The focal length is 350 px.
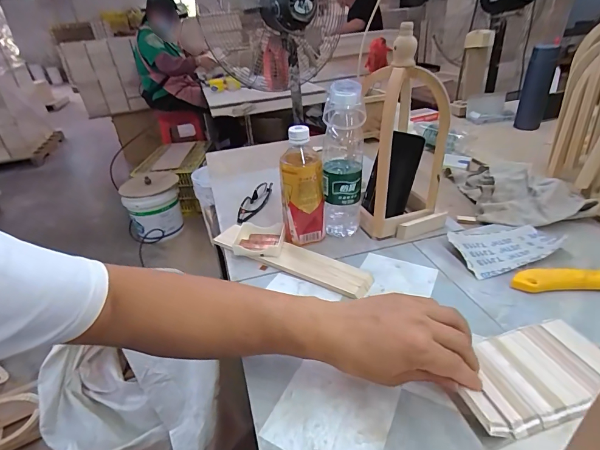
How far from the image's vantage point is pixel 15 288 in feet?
0.891

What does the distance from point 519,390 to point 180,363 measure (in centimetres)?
53.4

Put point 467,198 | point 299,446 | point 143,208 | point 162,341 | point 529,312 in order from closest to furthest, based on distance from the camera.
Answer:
point 299,446 < point 162,341 < point 529,312 < point 467,198 < point 143,208

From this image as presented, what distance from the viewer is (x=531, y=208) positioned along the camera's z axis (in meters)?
0.595

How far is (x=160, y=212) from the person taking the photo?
5.999ft

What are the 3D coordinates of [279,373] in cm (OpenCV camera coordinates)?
(-2.3, 16.1, 37.6)

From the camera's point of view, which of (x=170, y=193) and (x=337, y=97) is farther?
(x=170, y=193)

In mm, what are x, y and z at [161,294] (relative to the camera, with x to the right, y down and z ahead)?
(-144, 72, 359)

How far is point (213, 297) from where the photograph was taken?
13.79 inches

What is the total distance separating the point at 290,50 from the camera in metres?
1.136

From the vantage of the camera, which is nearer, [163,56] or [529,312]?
[529,312]

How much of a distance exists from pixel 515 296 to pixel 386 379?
0.246 metres

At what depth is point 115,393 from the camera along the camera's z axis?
0.675m

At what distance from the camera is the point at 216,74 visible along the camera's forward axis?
2.174 meters

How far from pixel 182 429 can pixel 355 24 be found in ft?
8.319

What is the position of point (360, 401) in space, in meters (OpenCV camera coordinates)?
(0.060, 0.174, 0.343)

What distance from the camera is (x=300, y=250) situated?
55.5 cm

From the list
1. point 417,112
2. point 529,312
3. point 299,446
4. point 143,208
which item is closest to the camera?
point 299,446

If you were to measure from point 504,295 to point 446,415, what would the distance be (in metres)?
0.203

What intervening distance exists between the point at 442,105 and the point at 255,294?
41.0 centimetres

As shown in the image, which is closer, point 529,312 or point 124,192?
point 529,312

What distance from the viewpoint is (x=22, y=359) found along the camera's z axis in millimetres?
1159

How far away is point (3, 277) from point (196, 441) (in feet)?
1.639
